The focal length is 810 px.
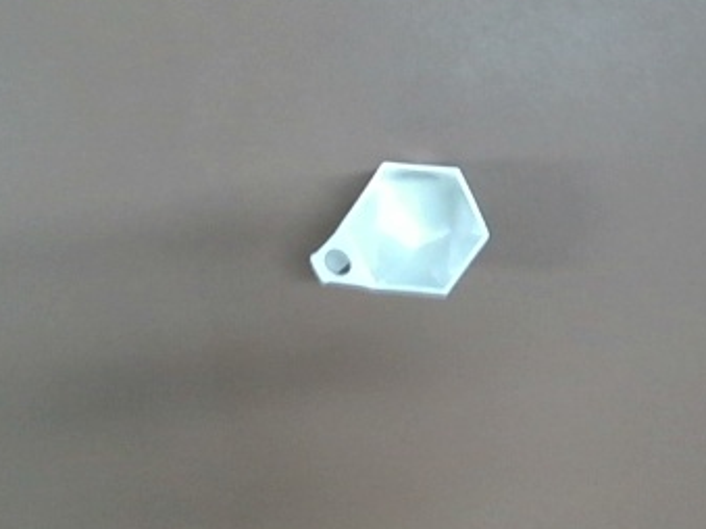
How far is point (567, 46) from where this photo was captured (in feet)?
1.75

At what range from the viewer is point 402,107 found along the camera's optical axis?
1.821ft

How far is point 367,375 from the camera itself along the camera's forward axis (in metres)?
0.60

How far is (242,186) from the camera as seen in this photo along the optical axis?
0.58 meters

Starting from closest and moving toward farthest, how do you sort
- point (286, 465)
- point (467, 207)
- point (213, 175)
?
point (467, 207) < point (213, 175) < point (286, 465)

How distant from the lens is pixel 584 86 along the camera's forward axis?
0.54 meters

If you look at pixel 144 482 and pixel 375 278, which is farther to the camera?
pixel 144 482

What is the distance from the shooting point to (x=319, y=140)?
566mm

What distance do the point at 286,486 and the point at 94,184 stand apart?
264 mm

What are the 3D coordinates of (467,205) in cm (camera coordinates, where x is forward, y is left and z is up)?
(54.3, -7.8, 4.0)

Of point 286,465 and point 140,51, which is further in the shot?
point 286,465

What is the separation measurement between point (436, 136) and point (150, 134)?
19.9 cm

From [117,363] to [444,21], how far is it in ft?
1.12

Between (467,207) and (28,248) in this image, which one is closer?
(467,207)

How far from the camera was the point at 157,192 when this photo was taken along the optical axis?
0.58m

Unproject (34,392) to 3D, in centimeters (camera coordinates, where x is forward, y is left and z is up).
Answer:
(62.5, 23.8, -9.6)

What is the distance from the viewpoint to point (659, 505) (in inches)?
23.41

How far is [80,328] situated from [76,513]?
0.496 ft

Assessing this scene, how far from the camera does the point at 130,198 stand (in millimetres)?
587

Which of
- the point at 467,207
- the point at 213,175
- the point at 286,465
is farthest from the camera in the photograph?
the point at 286,465

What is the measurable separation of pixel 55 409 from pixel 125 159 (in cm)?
19.9

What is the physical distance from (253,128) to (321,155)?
0.05 m

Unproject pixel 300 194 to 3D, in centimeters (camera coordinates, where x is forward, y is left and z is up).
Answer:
(57.5, 3.6, 4.9)
